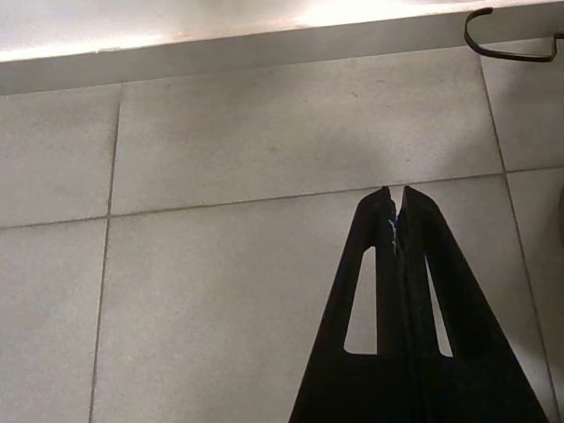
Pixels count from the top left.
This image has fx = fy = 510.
| point (481, 156) distance from lens | 71 centimetres |
| point (361, 164) distance to camera | 74 centimetres |
| 3D distance between point (461, 51) and point (281, 179) | 35 centimetres |
| point (281, 179) depth (from camera) | 75 centimetres |
| point (16, 173) depth | 84 centimetres |
| range to point (461, 51) | 77 centimetres |
| point (385, 40) camera depth | 77 centimetres |
